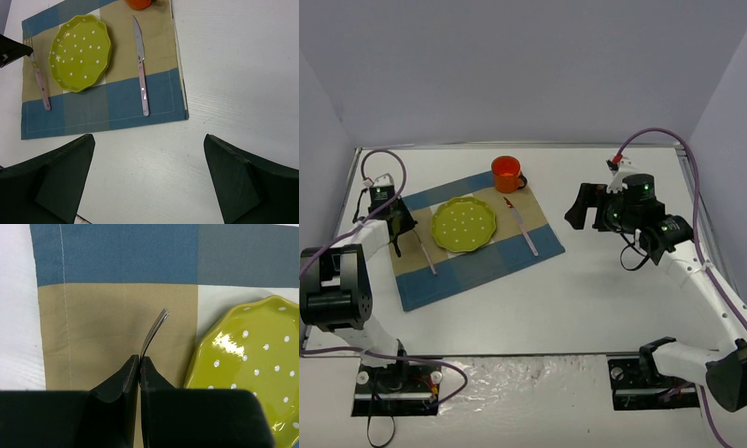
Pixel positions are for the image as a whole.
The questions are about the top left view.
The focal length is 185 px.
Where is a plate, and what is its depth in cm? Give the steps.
Pixel: (80, 51)
Opposite edges: (74, 92), (85, 15)
Apparent size = √((85 - 74)² + (92 - 15)²) = 78 px
True size ≈ 19.3 cm
Depth = focal length · true size / apparent size = 185 · 19.3 / 78 = 45.8 cm
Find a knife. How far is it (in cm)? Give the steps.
Pixel: (141, 70)
Opposite edges: (137, 20), (146, 116)
Apparent size = √((146 - 137)² + (116 - 20)²) = 96 px
True size ≈ 21.7 cm
Depth = focal length · true size / apparent size = 185 · 21.7 / 96 = 41.8 cm
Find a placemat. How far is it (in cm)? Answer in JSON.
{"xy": [107, 107], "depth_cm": 42.3}
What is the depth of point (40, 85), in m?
0.51
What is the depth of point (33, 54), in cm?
53.2
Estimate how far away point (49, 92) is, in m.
0.50
